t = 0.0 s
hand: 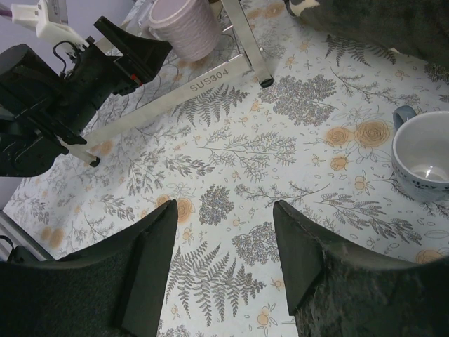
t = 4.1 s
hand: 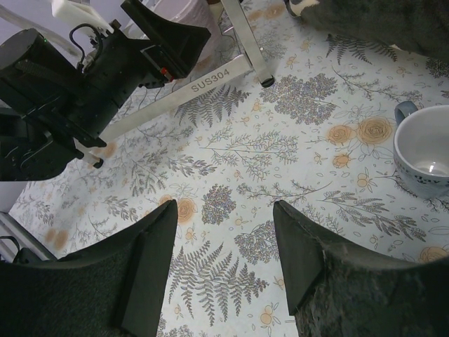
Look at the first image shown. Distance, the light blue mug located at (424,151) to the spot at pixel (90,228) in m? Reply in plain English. About 0.519 metres apart.
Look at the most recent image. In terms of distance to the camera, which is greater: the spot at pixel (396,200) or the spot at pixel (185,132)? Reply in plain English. The more distant is the spot at pixel (185,132).
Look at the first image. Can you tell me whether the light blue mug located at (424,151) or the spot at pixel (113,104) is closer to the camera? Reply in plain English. The light blue mug located at (424,151) is closer.
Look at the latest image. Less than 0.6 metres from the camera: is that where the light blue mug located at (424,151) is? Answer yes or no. Yes.
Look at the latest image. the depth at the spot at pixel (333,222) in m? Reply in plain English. About 0.321 metres from the camera.
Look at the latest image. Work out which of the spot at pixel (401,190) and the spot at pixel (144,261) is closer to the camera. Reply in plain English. The spot at pixel (144,261) is closer to the camera.
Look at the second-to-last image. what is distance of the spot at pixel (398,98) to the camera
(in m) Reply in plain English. Approximately 0.348 metres.
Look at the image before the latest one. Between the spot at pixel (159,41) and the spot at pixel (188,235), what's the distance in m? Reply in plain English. Close to 0.301 metres.
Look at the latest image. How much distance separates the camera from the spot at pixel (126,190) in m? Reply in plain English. 0.506 metres, roughly.
